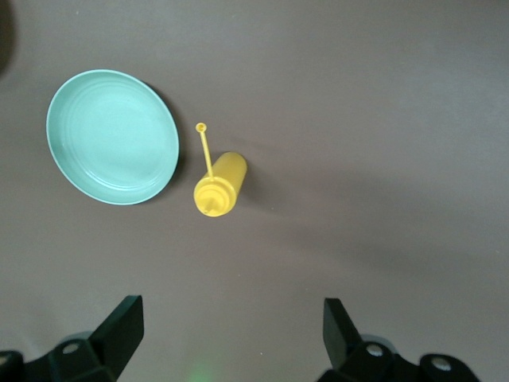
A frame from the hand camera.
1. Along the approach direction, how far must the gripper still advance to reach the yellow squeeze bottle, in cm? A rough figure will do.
Approx. 18 cm.
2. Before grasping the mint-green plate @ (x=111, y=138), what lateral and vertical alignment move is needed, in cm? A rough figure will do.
Left 21 cm; up 11 cm.
